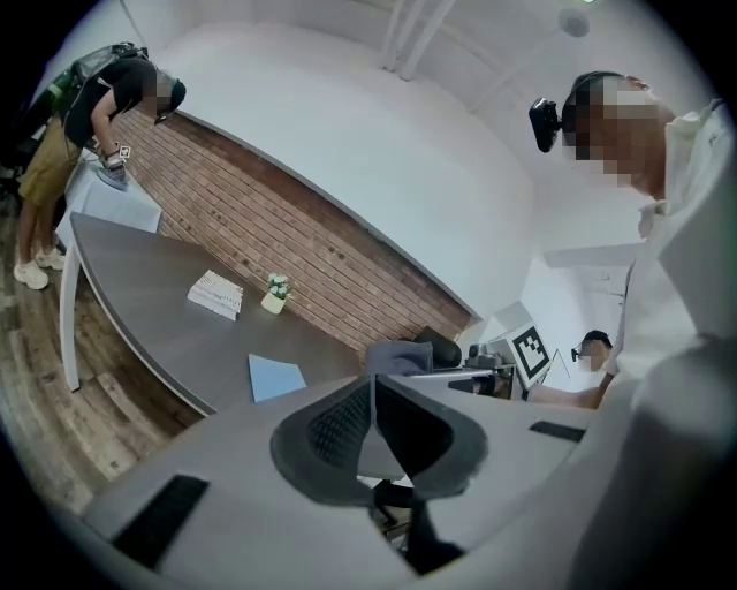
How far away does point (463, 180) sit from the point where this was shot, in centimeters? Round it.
about 104 cm
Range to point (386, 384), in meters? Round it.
about 0.10 m
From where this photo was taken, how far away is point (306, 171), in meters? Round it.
about 0.81 m
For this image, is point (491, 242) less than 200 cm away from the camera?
yes
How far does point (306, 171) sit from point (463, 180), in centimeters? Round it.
about 105 cm
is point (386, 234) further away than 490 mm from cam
yes
